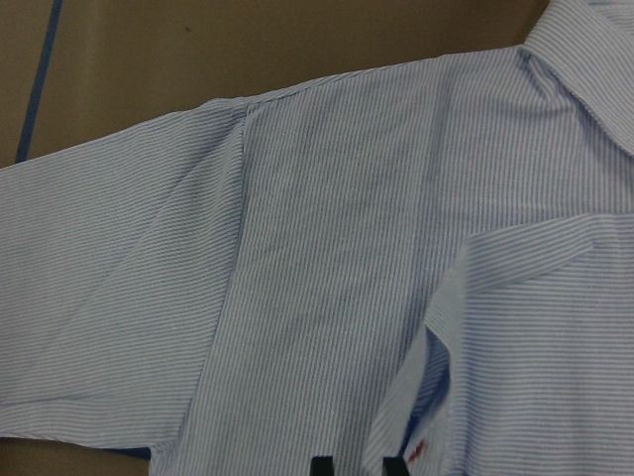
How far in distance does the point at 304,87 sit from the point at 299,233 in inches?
3.84

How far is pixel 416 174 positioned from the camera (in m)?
0.273

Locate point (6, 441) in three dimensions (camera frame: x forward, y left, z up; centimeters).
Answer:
(29.8, 20.4, -13.4)

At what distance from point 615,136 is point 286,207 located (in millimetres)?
188

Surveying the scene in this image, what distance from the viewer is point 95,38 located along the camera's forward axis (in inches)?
13.65

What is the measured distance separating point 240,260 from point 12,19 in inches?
11.30

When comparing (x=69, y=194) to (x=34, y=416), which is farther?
(x=69, y=194)

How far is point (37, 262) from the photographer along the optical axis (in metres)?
0.317

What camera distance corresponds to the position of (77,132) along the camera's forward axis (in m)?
0.334

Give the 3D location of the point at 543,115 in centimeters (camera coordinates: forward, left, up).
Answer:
(26.3, -12.9, 7.0)

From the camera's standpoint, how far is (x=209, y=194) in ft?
0.976

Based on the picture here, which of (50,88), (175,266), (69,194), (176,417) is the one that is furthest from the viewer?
(50,88)

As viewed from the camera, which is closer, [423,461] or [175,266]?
[423,461]

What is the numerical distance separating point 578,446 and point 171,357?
228 mm

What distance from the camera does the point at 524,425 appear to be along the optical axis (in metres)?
0.233

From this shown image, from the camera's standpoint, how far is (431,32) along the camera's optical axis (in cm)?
29.1

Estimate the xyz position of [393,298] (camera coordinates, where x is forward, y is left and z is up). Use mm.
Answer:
(260, -43, -35)

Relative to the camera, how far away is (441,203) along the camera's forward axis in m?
0.266

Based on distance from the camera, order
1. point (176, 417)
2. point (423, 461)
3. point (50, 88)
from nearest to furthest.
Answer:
1. point (423, 461)
2. point (176, 417)
3. point (50, 88)

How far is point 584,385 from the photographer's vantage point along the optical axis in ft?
0.759

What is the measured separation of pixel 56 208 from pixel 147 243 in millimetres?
79

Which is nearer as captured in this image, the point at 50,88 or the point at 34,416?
the point at 34,416

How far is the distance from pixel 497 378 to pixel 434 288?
0.056 m
